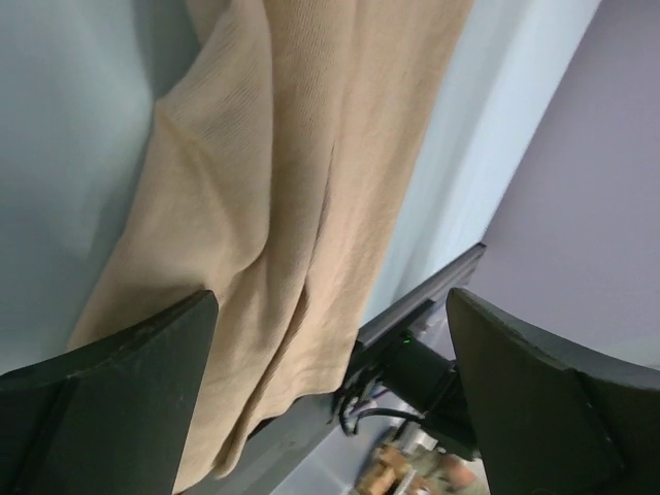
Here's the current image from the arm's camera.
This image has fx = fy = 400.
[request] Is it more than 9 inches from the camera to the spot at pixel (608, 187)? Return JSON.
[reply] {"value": true}
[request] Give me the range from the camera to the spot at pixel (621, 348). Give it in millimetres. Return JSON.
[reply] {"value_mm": 591}
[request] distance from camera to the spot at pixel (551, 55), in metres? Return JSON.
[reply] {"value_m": 0.402}
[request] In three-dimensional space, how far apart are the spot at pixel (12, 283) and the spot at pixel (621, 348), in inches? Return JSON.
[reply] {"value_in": 28.3}
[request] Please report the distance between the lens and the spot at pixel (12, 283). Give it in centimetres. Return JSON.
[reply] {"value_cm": 9.5}
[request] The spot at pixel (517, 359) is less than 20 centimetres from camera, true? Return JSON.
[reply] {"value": true}
